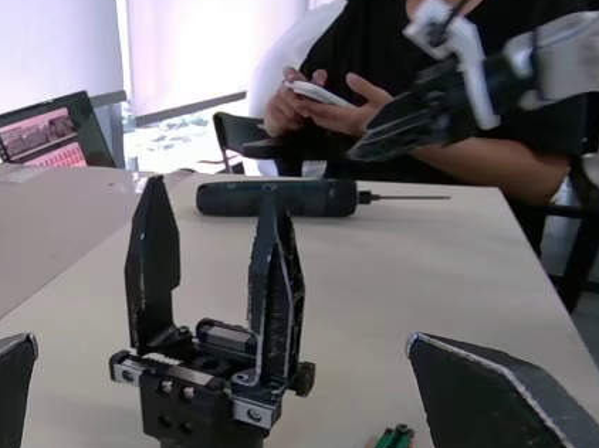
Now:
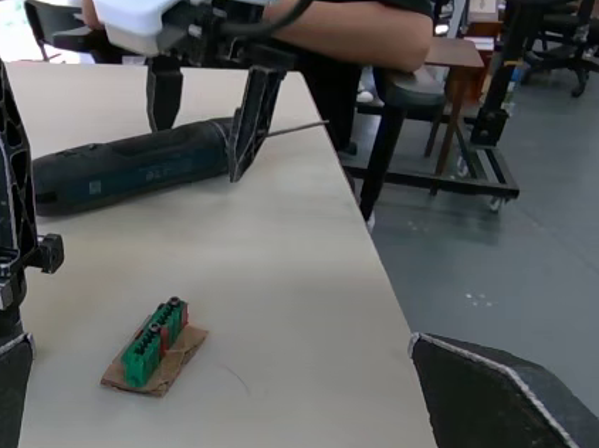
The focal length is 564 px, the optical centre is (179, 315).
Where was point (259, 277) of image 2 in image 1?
hidden
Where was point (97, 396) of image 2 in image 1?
out of view
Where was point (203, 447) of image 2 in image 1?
out of view
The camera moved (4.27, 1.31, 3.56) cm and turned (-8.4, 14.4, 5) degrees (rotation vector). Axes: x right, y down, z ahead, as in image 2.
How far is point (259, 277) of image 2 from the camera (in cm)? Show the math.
Match in image 1: hidden, so can't triangulate
Estimated depth ≈ 31.6 cm
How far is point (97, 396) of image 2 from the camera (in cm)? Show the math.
Match in image 1: out of view, so can't triangulate
Estimated depth ≈ 24.3 cm
